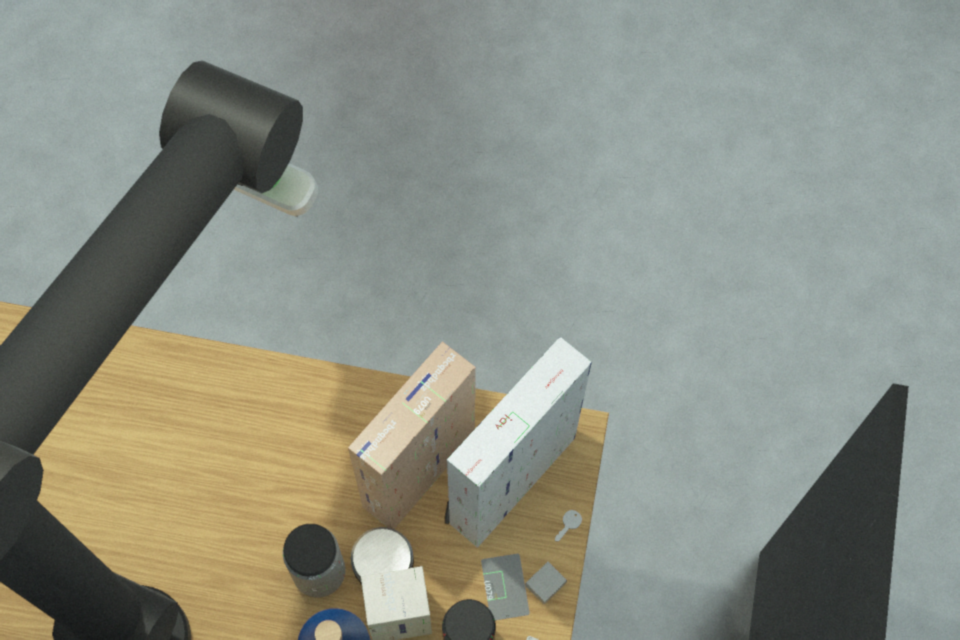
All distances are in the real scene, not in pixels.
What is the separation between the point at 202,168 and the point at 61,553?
411 mm

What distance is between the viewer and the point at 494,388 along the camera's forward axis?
2893 mm

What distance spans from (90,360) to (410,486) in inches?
27.75

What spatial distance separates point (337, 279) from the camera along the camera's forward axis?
297.3cm

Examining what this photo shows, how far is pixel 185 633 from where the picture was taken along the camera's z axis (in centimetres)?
203.3

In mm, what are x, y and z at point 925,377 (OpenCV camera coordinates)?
(848, 109, 2908)

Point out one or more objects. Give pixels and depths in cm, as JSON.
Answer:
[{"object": "block", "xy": [546, 583], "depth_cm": 207.4}, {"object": "jar", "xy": [314, 560], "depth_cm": 196.4}]

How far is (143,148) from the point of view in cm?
307.5

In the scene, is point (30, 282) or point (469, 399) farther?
point (30, 282)

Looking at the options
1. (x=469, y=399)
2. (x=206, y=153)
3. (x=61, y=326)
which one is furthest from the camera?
(x=469, y=399)

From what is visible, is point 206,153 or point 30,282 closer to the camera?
point 206,153

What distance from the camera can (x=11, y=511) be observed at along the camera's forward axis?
130.8 centimetres

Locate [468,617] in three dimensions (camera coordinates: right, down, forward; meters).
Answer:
(-0.015, 0.382, 1.960)

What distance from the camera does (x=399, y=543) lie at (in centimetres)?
207.9

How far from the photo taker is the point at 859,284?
297.8 centimetres

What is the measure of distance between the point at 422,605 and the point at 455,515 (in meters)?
0.15

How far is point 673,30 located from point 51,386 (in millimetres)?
2094

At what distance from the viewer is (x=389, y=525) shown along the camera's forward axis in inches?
82.53
